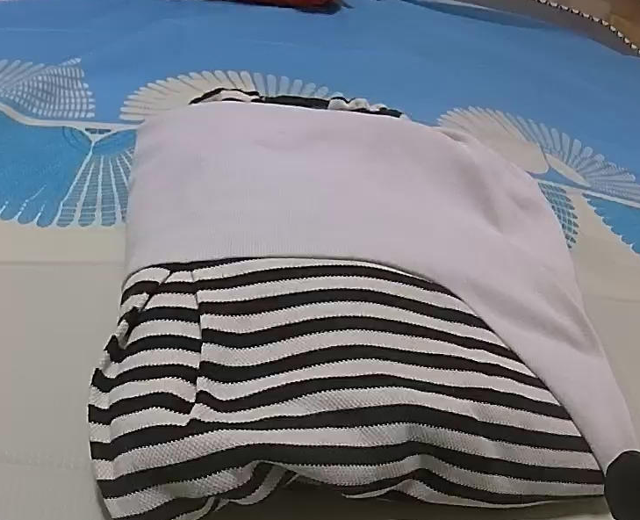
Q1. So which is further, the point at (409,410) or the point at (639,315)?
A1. The point at (639,315)

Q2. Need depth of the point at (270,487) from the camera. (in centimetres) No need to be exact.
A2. 24 centimetres

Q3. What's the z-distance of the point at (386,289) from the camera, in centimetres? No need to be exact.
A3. 30 centimetres

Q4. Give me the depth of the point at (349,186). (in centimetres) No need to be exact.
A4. 35 centimetres

